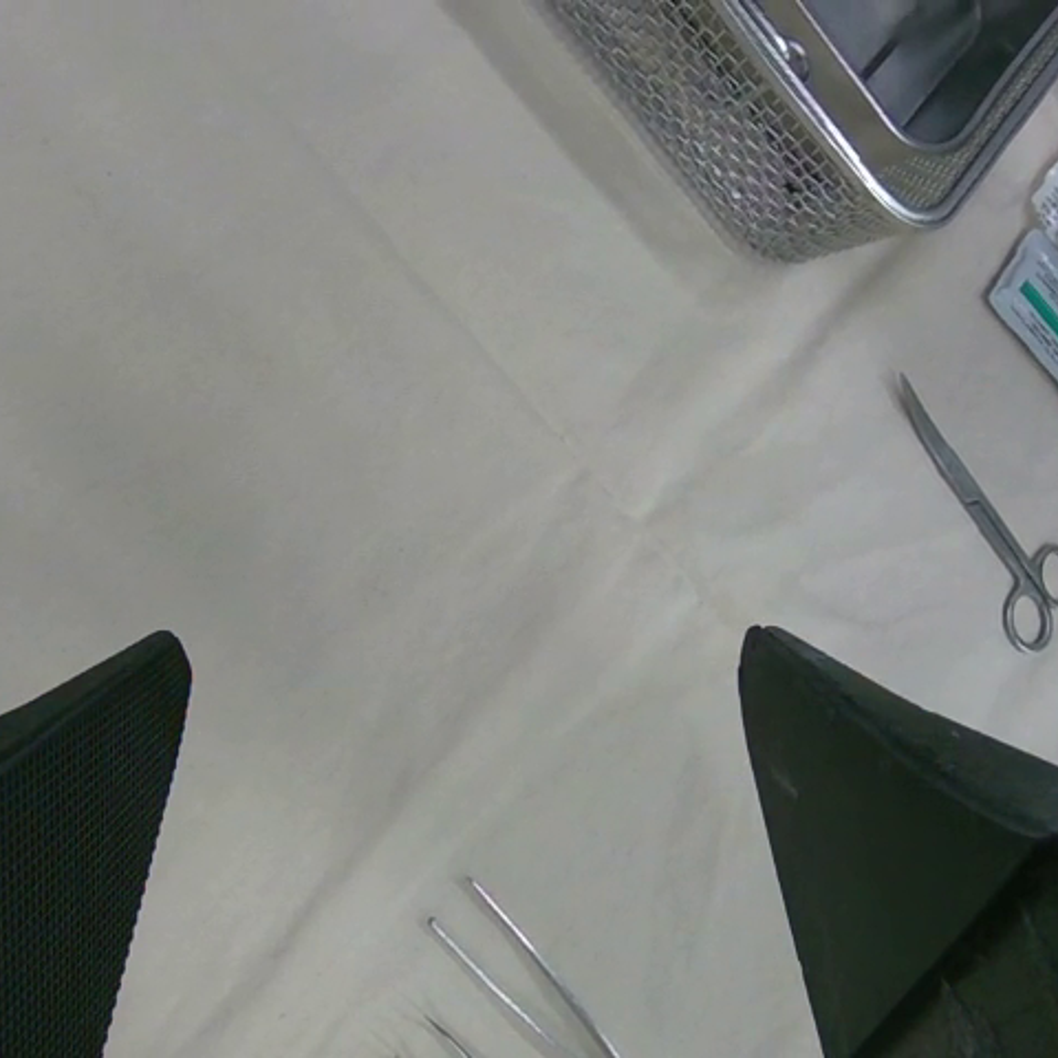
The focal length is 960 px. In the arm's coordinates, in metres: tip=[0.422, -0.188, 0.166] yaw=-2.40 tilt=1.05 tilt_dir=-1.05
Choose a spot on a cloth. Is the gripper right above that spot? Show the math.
Cloth: at (87, 320)
Spot straight below the gripper: (293, 660)
Offset right in the image ~ -0.061 m
Offset up in the image ~ 0.094 m
Image right, in the arm's axes = (cos(yaw), sin(yaw)) = (cos(-2.40), sin(-2.40)) = (-0.737, -0.675)
Image up, in the arm's axes = (-sin(yaw), cos(yaw)) = (0.675, -0.737)
Move = offset right * image right + offset up * image up = -0.061 * (-0.737, -0.675) + 0.094 * (0.675, -0.737) = (0.108, -0.028) m
Goal = tip + move = (0.422, -0.188) + (0.108, -0.028) = (0.530, -0.216) m
Distance to move = sqrt(0.108**2 + (-0.028)**2) = 0.112 m
Lined up (within 0.02 m)? 0.112 >= 0.02, so no
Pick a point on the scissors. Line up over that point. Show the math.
Scissors: at (1048, 600)
Spot straight below the gripper: (293, 660)
Offset right in the image ~ 0.329 m
Offset up in the image ~ 0.026 m
Image right, in the arm's axes = (cos(yaw), sin(yaw)) = (cos(-2.40), sin(-2.40)) = (-0.737, -0.675)
Image up, in the arm's axes = (-sin(yaw), cos(yaw)) = (0.675, -0.737)
Move = offset right * image right + offset up * image up = 0.329 * (-0.737, -0.675) + 0.026 * (0.675, -0.737) = (-0.225, -0.241) m
Goal = tip + move = (0.422, -0.188) + (-0.225, -0.241) = (0.197, -0.429) m
Distance to move = sqrt((-0.225)**2 + (-0.241)**2) = 0.330 m
Lined up before the move (within 0.02 m)? 0.330 >= 0.02, so no
